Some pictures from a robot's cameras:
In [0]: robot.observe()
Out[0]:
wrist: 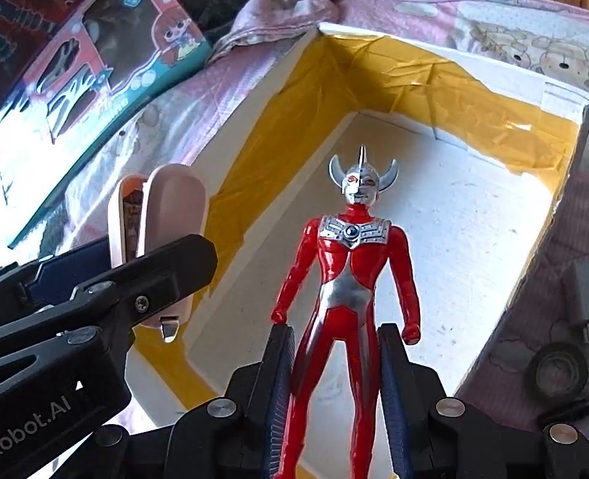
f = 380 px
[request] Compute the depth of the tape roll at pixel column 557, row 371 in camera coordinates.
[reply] 0.215 m
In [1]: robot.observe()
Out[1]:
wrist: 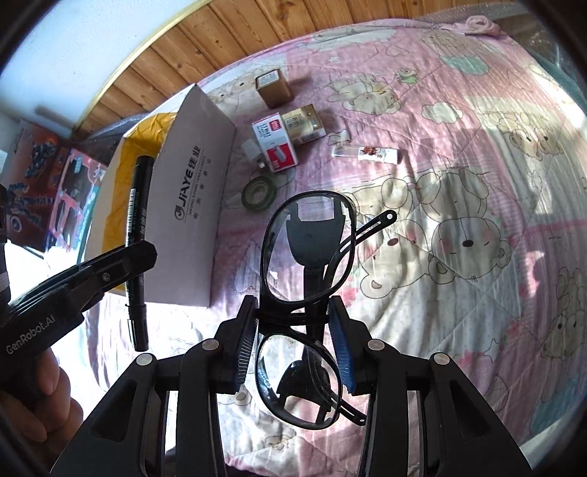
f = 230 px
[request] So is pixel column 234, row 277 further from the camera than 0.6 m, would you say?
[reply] No
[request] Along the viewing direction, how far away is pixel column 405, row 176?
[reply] 0.225 m
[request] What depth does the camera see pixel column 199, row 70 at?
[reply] 0.435 m
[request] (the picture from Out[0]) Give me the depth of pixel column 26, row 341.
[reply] 0.073 m
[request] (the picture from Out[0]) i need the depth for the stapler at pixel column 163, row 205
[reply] 0.125 m
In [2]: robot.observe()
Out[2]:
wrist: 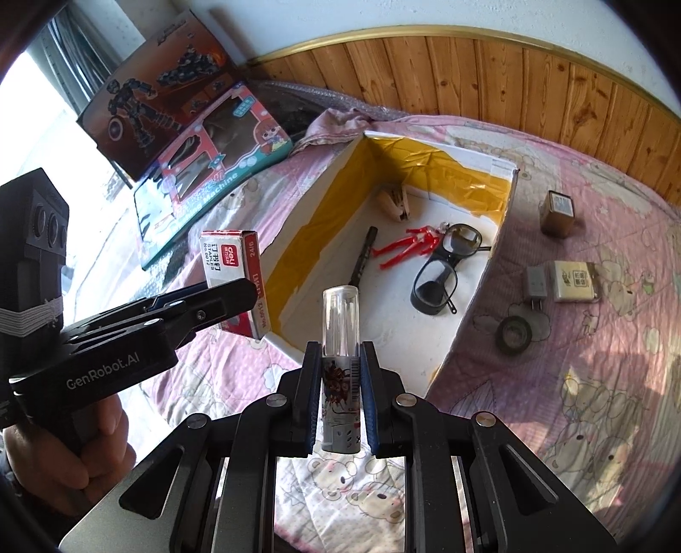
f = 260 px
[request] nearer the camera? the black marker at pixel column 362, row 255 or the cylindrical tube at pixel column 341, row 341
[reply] The cylindrical tube
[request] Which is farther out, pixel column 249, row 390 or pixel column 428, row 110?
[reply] Pixel column 428, row 110
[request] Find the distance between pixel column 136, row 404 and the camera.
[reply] 0.414 m
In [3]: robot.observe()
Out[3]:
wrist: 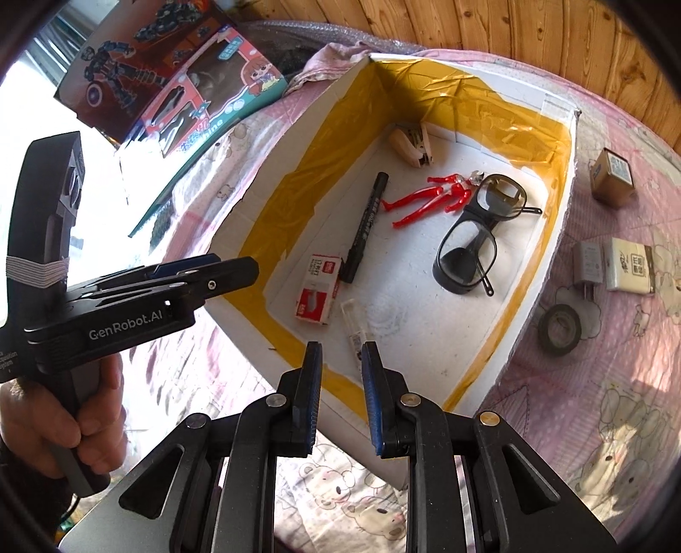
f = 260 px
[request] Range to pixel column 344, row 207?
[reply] 0.302 m
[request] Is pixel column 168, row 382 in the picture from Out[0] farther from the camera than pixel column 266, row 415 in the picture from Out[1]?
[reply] Yes
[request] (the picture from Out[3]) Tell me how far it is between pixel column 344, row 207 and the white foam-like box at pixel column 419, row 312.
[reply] 0.149 m
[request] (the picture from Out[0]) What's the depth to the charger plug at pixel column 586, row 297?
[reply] 0.205 m
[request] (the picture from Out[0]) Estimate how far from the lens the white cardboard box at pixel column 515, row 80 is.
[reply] 0.204 m
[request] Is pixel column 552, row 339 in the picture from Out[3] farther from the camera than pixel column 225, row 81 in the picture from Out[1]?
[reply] No
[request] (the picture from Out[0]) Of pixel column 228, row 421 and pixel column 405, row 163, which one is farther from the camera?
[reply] Pixel column 405, row 163
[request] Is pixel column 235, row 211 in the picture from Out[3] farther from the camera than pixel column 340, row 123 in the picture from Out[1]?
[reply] No
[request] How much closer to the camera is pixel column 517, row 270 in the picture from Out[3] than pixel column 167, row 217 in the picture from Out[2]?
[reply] 0.328 m
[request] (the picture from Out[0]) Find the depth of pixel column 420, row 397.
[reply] 0.082 m
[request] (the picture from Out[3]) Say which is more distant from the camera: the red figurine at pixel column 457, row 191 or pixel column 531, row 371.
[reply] The red figurine at pixel column 457, row 191
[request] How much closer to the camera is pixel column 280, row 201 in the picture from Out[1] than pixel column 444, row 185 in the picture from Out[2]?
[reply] 0.064 m
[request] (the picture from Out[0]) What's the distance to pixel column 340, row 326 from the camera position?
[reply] 0.109 m
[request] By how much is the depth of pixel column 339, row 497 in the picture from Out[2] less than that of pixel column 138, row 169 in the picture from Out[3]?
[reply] 0.210 m
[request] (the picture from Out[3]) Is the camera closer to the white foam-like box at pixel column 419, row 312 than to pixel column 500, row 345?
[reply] No
